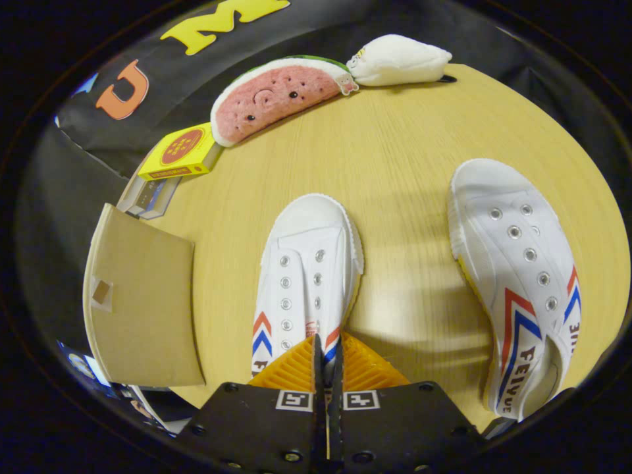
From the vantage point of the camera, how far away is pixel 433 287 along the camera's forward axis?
139 millimetres

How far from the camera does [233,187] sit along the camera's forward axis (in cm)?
32.2

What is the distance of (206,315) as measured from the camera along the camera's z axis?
23.3 cm

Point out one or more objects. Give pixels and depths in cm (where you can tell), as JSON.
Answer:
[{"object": "wooden table", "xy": [395, 151], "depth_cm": 20.8}, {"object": "brown cardboard storage box", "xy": [141, 309]}]

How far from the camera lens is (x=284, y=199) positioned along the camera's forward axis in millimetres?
247

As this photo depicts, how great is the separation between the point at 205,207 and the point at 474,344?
426mm

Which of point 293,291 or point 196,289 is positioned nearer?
point 293,291

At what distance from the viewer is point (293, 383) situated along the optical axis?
0.258 feet

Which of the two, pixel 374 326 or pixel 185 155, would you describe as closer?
pixel 374 326

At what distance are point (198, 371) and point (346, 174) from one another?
1.164 feet

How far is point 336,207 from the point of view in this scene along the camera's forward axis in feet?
0.567

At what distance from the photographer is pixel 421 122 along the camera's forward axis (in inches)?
8.43

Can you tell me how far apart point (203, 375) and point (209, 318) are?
0.108m

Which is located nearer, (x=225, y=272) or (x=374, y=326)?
(x=374, y=326)

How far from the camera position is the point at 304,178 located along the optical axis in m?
0.250

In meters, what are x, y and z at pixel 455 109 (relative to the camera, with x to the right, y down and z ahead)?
(0.196, -0.217, 0.200)

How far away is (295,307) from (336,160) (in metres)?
0.195

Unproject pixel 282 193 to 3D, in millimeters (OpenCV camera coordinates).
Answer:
(-42, -62, 255)
